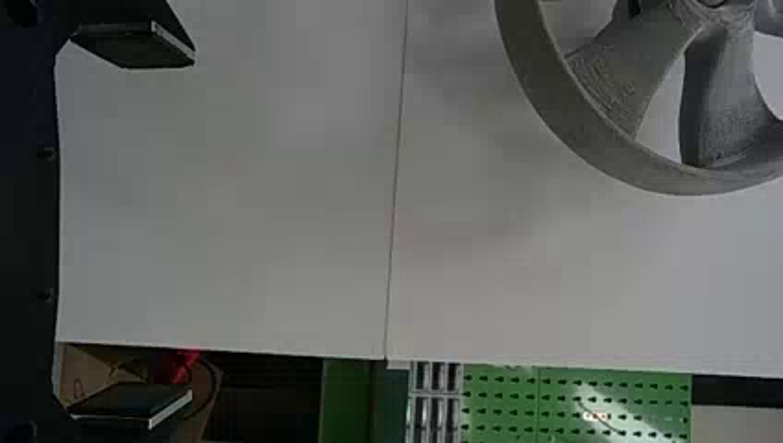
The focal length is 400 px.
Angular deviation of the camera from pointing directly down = 5 degrees
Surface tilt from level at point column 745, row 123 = 15 degrees
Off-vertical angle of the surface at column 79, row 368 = 13 degrees
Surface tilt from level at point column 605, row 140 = 73 degrees
